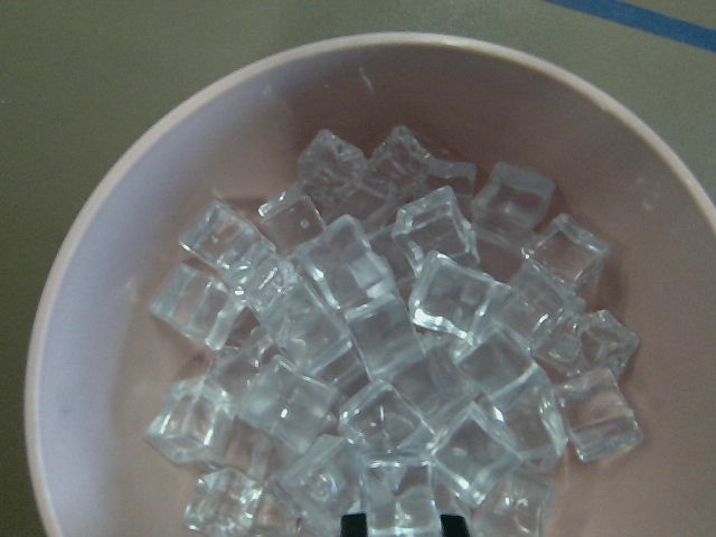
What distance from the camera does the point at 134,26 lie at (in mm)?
237

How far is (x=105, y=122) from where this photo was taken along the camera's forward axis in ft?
0.775

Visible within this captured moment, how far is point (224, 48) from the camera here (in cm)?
23.8

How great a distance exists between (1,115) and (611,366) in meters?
0.280

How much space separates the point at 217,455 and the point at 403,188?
118 mm

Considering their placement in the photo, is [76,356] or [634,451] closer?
[76,356]

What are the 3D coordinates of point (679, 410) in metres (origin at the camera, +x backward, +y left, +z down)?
(-0.167, -0.104, 0.046)

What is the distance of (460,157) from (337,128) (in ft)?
0.153

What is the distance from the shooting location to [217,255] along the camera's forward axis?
0.601ft

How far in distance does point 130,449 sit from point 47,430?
39mm

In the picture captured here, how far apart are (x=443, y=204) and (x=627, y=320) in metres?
0.079

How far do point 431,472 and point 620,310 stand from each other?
90 millimetres

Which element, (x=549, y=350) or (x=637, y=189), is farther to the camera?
(x=549, y=350)

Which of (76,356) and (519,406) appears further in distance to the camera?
(519,406)

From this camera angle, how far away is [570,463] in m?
0.188

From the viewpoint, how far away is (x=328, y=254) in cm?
17.8

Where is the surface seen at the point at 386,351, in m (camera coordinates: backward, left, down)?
(-0.173, -0.009, 0.028)

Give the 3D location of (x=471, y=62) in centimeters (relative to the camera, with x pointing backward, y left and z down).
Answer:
(-14.5, -3.1, -5.7)

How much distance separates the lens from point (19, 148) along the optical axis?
0.773 ft

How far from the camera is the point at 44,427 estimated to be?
0.140 meters

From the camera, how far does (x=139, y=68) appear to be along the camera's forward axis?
0.237 meters
